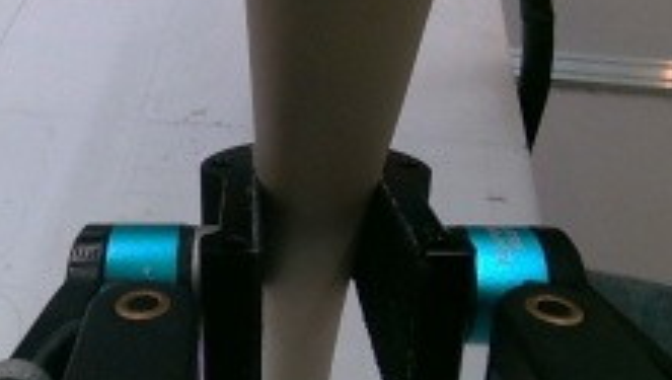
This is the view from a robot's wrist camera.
Estimate how far from the lens the surface at (150,357) is.
A) 6.1 cm B) 12.2 cm
-> A
Is the surface at (521,186) or the surface at (582,68) the nearer one?
A) the surface at (582,68) B) the surface at (521,186)
-> B
Judging by depth only, is the surface at (460,156) nearer to the viewer than the surface at (290,360)?
A) Yes B) No
-> B
Given the surface at (217,117) and the surface at (551,177), return the one farther from the camera.
A) the surface at (217,117) B) the surface at (551,177)
-> B
What's the distance between the surface at (217,117) and the surface at (460,156)?
A) 34.4 cm B) 15.7 cm C) 7.2 cm D) 3.3 cm
-> B
Work out how far the surface at (582,68) is from the surface at (150,357).
A) 142.6 cm B) 271.5 cm
-> A
how far the surface at (551,177) from the surface at (290,360)
A) 114.3 cm B) 484.8 cm C) 55.5 cm D) 235.4 cm
-> A
